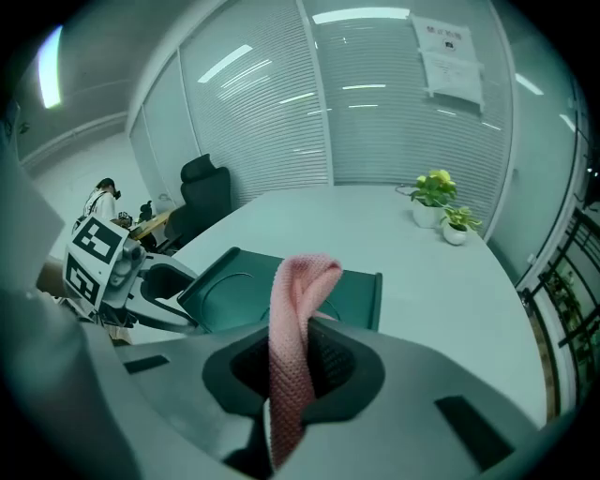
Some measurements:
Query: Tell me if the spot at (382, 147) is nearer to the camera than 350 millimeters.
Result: No.
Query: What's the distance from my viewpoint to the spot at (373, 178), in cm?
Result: I'd say 67.1 centimeters.
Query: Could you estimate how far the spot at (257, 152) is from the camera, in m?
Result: The camera is 0.804 meters from the spot at (257, 152).
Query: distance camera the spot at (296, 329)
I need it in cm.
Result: Maybe 8.0 centimeters.
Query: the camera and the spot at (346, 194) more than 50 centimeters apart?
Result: Yes.
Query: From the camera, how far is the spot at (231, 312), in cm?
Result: The depth is 14.4 centimeters.
